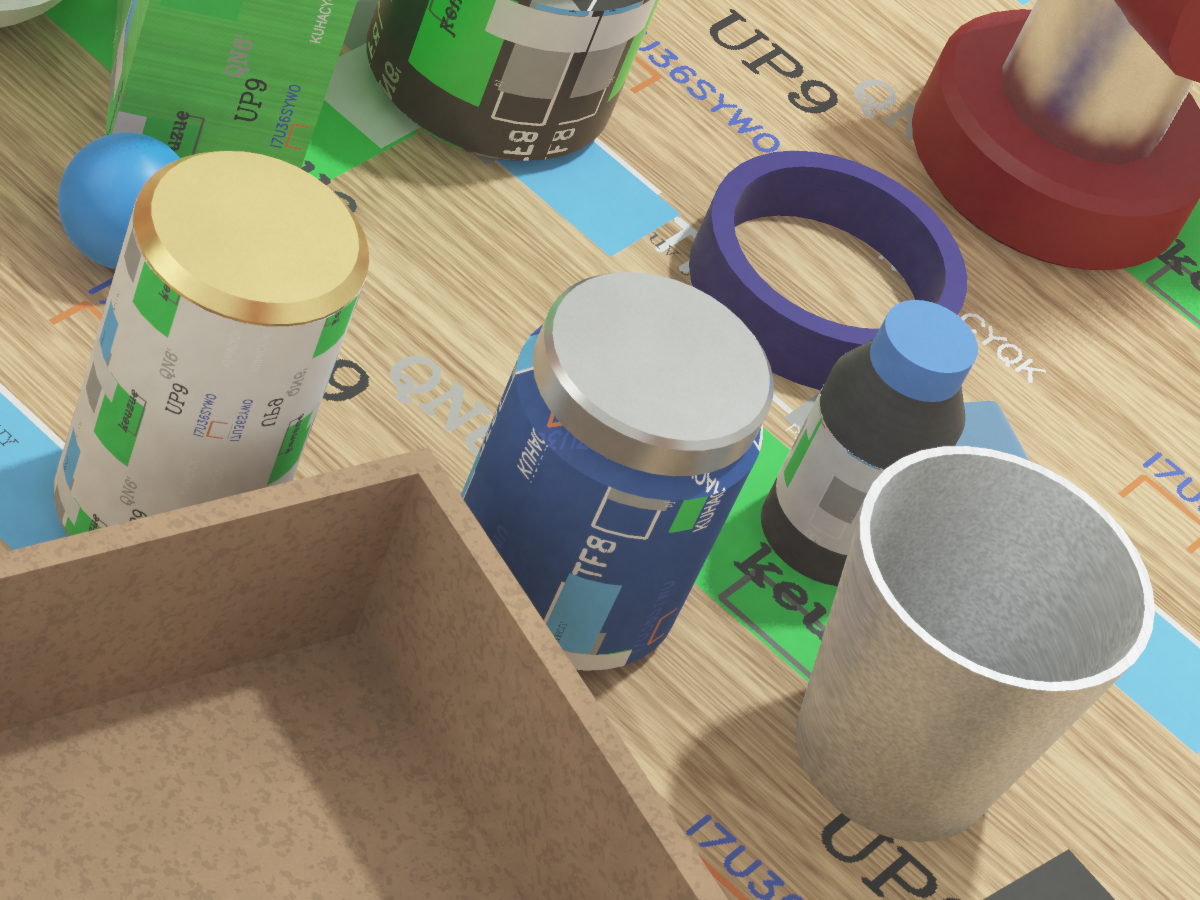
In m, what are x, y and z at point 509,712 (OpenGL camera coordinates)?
(-0.025, -0.072, -0.963)

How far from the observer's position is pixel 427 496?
3.198 feet

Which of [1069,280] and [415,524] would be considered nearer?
[415,524]

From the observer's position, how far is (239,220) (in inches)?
37.52

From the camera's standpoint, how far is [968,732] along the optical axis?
38.95 inches

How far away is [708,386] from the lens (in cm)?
99.2

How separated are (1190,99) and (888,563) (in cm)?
31.1

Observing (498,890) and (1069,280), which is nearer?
(498,890)

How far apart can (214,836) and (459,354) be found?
220 millimetres

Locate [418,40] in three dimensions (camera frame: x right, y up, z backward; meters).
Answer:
(-0.060, 0.136, -1.164)

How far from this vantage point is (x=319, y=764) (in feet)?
3.246

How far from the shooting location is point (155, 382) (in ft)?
3.142

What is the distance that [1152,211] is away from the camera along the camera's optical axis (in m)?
1.229

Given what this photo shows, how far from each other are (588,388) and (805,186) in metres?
0.254

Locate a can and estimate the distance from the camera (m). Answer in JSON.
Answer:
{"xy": [211, 339], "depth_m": 0.940}

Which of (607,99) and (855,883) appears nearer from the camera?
(855,883)

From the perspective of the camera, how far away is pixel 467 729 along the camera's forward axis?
3.227ft

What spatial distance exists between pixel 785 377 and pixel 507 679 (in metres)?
0.236
